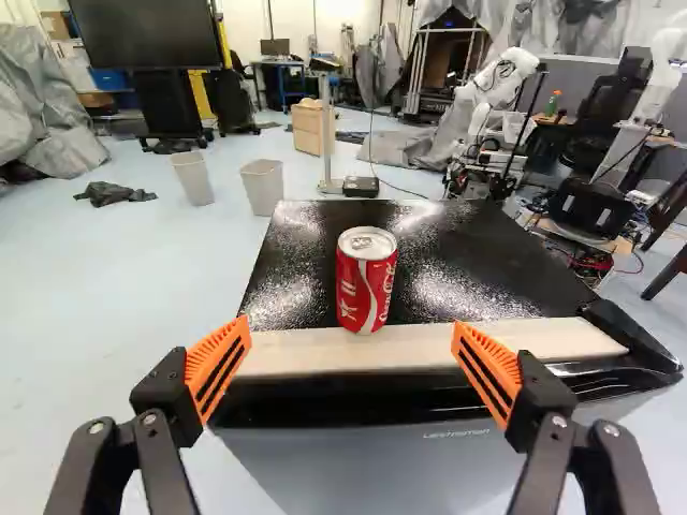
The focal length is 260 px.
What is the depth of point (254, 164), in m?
2.072
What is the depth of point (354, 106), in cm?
673.5
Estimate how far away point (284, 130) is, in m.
4.741
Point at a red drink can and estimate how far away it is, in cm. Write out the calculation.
Position in the image: (376, 281)
Opposite edges: (337, 275), (392, 284)
Apparent size = √((392 − 337)² + (284 − 275)²) = 56 px
True size ≈ 5.3 cm
Depth = focal length × true size ÷ apparent size = 260 × 5.3 ÷ 56 = 24.6 cm
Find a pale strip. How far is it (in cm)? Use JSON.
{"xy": [421, 346], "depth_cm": 27.2}
